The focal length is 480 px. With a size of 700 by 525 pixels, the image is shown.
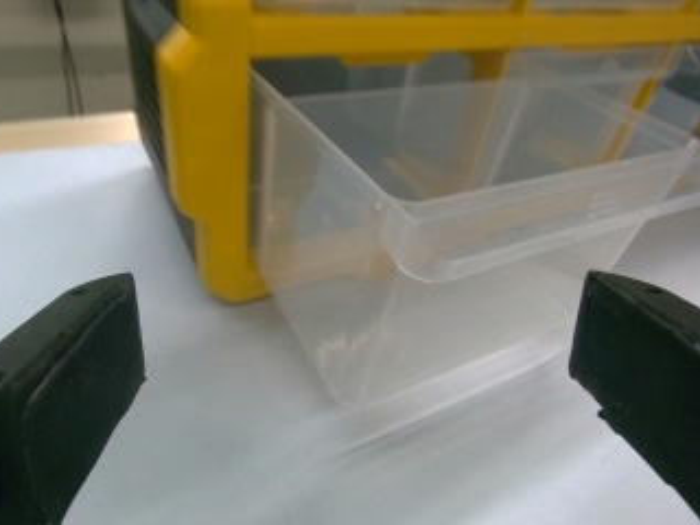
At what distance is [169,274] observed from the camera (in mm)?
216

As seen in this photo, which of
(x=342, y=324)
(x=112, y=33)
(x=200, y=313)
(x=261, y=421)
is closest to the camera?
(x=342, y=324)

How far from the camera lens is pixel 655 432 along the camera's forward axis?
77 mm

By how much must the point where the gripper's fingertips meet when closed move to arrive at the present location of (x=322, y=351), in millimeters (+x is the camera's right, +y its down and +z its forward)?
(-9, 22, 45)

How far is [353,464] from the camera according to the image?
0.528 feet

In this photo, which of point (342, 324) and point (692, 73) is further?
point (692, 73)

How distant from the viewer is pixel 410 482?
6.30 inches

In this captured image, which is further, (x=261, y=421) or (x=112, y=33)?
(x=112, y=33)

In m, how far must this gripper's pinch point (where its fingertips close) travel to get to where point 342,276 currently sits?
0.021

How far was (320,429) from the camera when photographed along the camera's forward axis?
6.63 inches

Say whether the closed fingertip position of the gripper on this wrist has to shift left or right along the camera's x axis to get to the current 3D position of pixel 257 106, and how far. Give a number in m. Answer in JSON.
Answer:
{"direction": "left", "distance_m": 0.030}

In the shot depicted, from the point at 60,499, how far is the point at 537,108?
201mm

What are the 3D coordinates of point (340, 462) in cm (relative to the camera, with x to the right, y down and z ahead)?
(-0.4, 6.8, 16.0)

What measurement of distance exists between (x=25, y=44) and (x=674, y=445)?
4.712ft

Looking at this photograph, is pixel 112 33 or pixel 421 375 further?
pixel 112 33

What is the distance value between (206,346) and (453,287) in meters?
0.103

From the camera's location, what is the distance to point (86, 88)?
121.4 centimetres

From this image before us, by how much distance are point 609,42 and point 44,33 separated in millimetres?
1317

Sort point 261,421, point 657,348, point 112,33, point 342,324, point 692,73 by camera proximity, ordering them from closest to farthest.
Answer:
point 657,348 → point 342,324 → point 261,421 → point 692,73 → point 112,33

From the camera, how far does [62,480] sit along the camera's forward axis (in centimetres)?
6.3

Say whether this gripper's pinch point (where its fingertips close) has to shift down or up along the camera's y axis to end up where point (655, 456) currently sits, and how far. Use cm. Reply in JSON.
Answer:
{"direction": "down", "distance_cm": 2.2}

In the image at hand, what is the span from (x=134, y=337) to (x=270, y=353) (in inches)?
4.29

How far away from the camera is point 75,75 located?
46.66 inches

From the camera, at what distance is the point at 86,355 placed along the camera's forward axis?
0.227 ft

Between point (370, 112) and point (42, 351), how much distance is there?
132 mm

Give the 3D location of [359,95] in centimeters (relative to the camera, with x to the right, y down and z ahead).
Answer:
(0.3, -5.6, 16.0)

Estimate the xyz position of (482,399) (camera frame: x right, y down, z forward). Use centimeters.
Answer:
(5.2, 5.4, 19.2)
